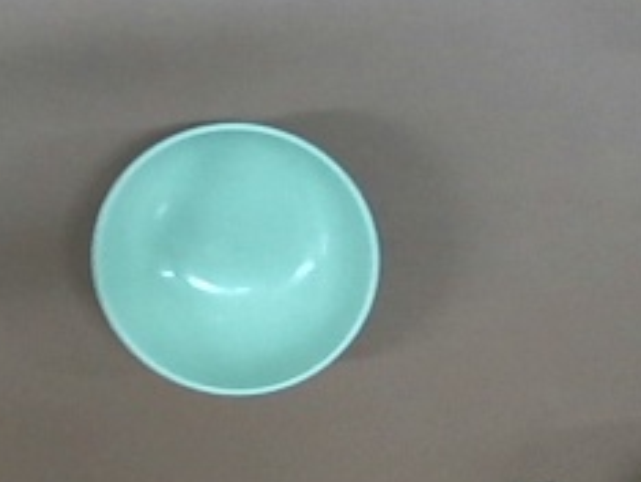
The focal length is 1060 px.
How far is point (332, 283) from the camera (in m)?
0.544
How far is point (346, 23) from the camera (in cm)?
53.3
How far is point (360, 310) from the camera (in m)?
0.521
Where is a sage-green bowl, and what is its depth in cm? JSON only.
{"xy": [236, 258], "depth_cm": 55.5}
